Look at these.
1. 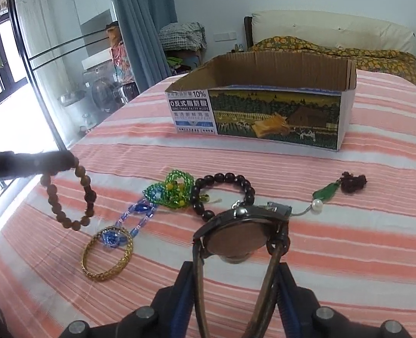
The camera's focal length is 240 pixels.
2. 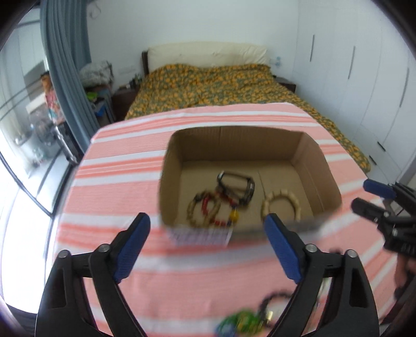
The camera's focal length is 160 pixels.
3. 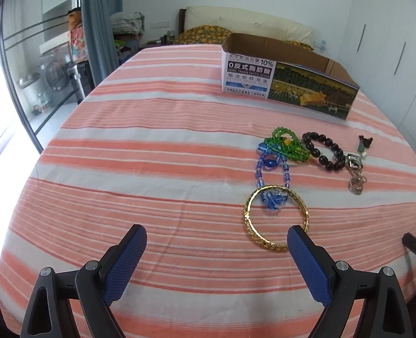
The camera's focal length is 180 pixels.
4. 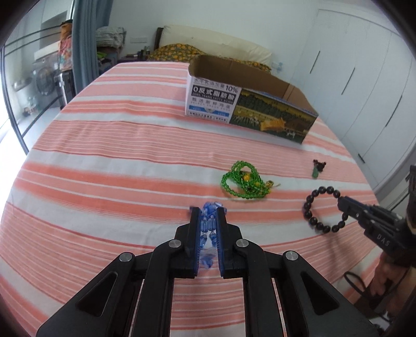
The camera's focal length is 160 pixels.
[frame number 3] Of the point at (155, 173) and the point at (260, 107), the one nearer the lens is the point at (155, 173).
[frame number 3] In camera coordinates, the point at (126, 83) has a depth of 35.5 cm.
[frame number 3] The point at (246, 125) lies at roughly 26.0 cm from the camera.
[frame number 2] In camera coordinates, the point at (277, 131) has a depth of 31.4 cm.
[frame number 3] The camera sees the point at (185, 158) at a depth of 21.1 cm.
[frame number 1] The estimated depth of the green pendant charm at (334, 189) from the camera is 22.8 cm.
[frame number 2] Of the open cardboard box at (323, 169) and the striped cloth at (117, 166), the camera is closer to the open cardboard box.
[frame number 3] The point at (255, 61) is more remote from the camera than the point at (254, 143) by 3.6 cm.
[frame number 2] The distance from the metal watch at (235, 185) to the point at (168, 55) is 207.2 cm.
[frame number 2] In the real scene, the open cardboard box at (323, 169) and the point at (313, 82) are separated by 243.3 cm, point to point.
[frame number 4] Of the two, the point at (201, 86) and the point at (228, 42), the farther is the point at (228, 42).
